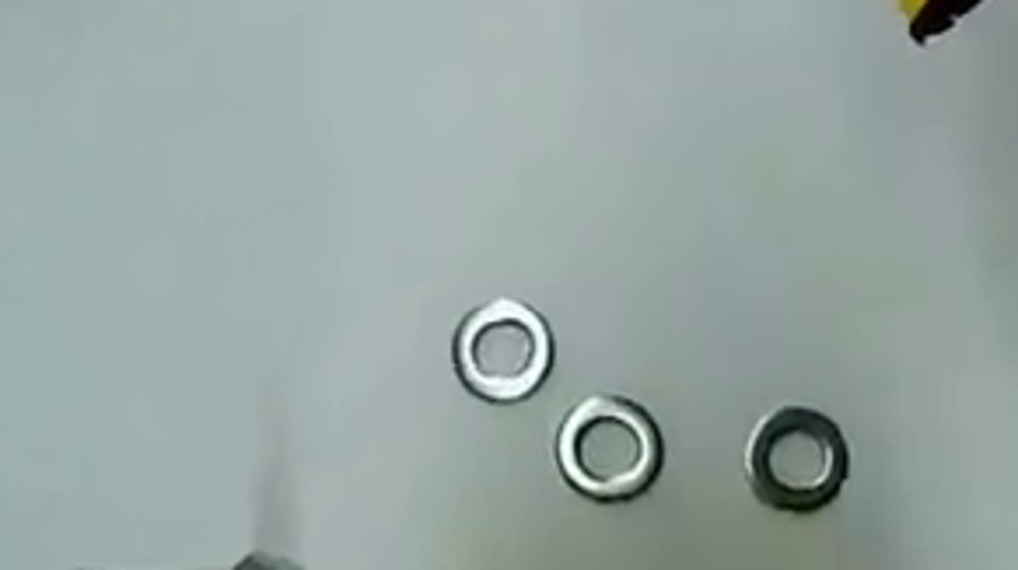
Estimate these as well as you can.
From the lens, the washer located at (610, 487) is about 13 cm away.
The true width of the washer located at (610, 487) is 2 cm.
